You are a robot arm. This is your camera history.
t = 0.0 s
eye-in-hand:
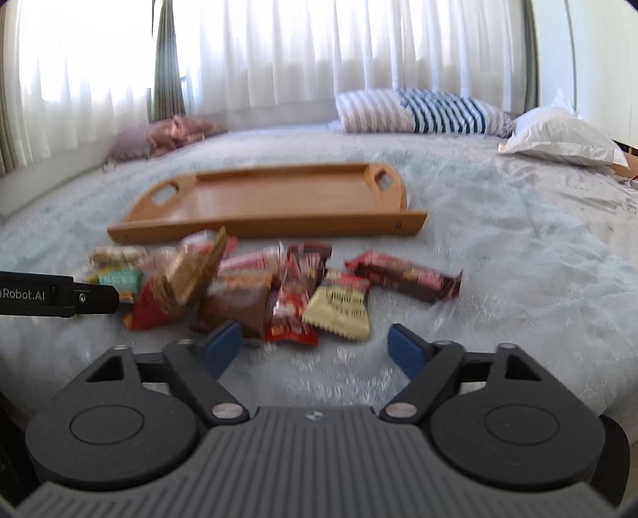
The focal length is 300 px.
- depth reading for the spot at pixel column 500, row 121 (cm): 111.7
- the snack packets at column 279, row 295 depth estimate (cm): 19.1
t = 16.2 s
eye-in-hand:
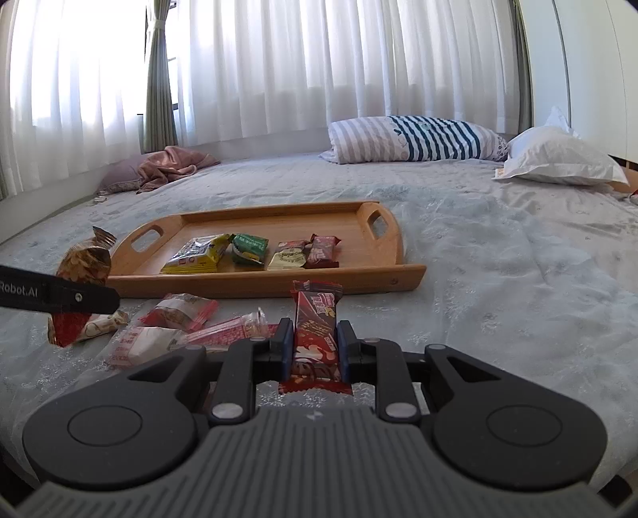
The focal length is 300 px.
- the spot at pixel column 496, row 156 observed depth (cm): 116.7
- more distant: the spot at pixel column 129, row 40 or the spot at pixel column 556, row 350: spot at pixel column 129, row 40
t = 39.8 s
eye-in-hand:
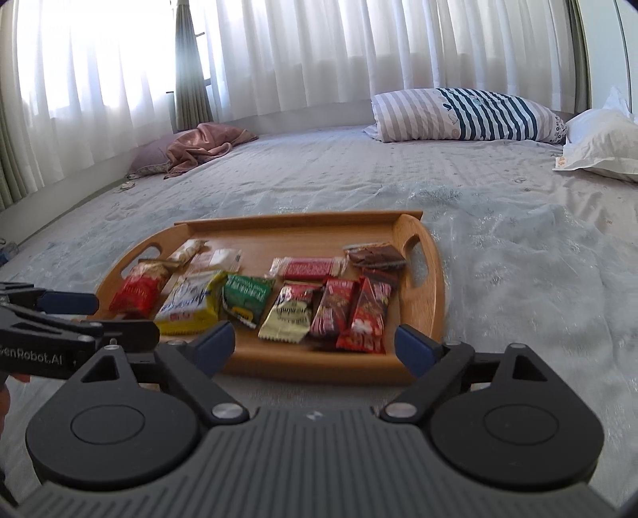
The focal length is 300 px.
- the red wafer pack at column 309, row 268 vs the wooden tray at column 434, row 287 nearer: wooden tray
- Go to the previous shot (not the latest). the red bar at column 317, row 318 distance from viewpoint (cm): 14.0
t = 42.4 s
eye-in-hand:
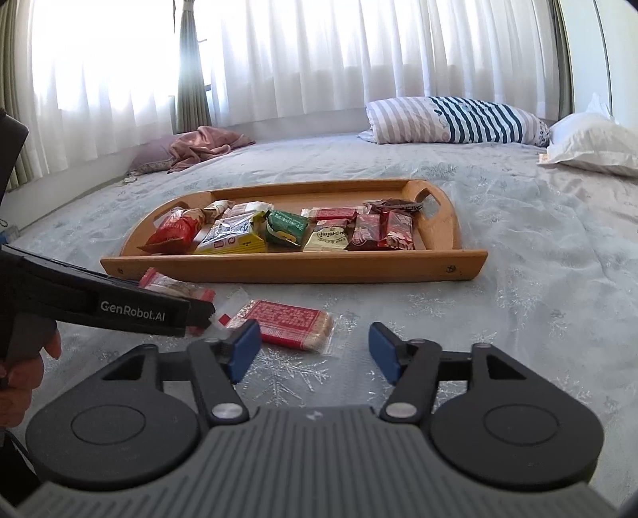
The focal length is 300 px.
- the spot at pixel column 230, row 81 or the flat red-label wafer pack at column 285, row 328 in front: flat red-label wafer pack at column 285, row 328
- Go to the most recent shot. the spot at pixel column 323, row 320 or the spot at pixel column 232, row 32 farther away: spot at pixel column 232, row 32
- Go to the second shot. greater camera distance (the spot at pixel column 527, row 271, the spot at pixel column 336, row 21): spot at pixel column 336, row 21
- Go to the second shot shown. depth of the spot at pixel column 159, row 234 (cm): 43.4
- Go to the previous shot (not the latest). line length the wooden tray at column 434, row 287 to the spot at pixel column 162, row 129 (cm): 158.9
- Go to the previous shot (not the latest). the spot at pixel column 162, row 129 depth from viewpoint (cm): 132.5
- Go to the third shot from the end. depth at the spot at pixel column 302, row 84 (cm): 150.8
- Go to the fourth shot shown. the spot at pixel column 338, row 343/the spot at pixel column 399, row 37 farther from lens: spot at pixel column 399, row 37
